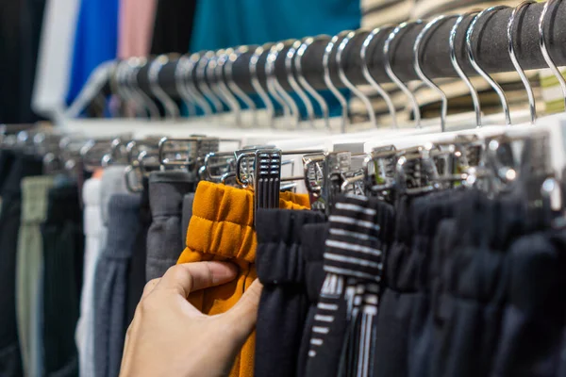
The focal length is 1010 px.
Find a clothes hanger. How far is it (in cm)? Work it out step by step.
Location: (480, 69)
Opposite edges: (475, 15), (507, 124)
Apparent size = √((507 - 475)² + (124 - 15)²) = 114 px
Physical size ≈ 9.0 cm
Depth = focal length · physical size / apparent size = 1010 · 9.0 / 114 = 79.7 cm
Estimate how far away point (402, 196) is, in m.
0.681
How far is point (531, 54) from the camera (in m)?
0.748
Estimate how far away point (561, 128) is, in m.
0.639
